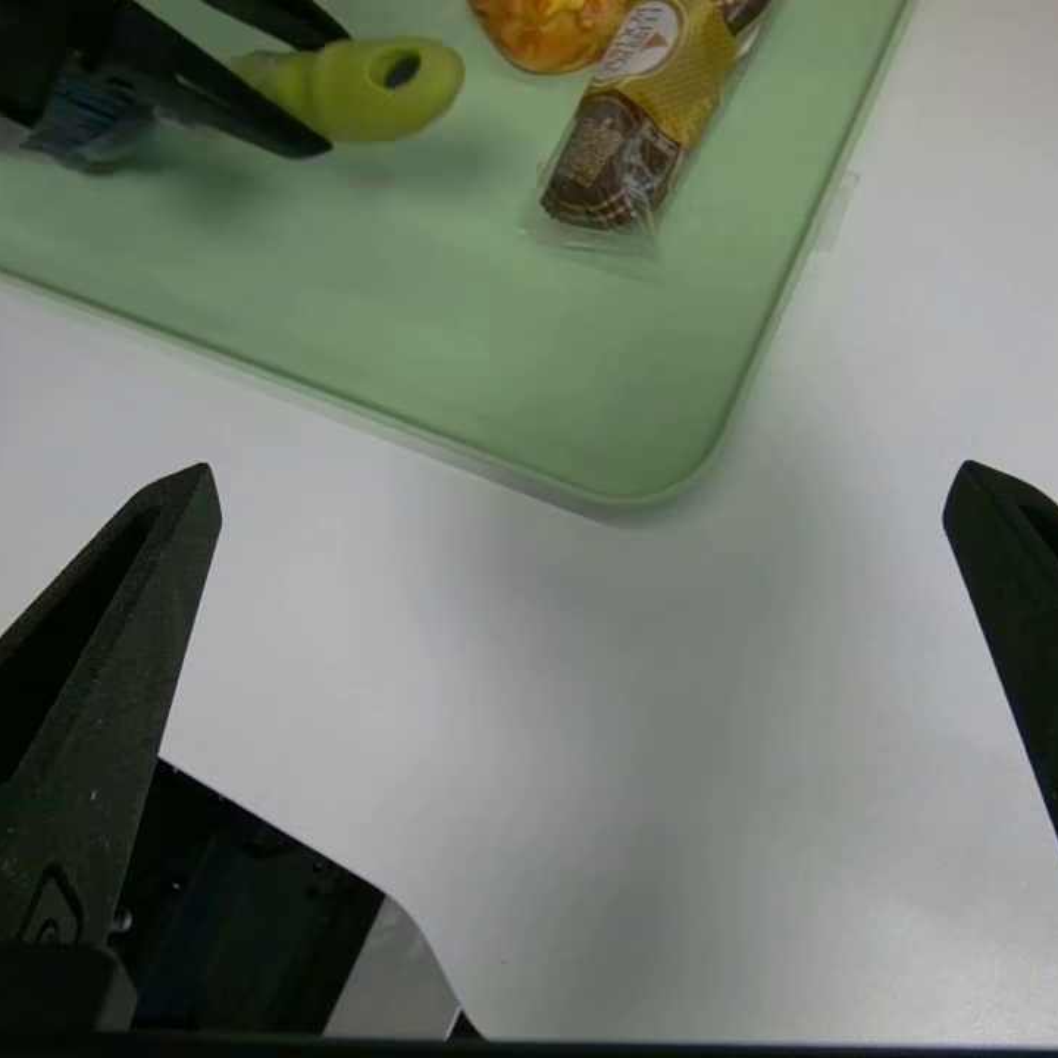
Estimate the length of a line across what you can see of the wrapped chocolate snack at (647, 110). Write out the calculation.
True span ≈ 4.4 cm
Endpoints: (590, 83), (703, 136)
Apparent span = sqrt((703 - 590)^2 + (136 - 83)^2) = 125 px
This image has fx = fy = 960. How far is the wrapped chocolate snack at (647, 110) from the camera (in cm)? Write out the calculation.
Distance from the camera = focal length * true span / apparent span = 960 * 4.4 / 125 = 33.8 cm
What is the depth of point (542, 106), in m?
0.362
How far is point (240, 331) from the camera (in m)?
0.380
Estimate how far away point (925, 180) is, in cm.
31.3
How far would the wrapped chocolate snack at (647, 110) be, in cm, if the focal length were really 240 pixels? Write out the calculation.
Distance from the camera = focal length * true span / apparent span = 240 * 4.4 / 125 = 8.4 cm
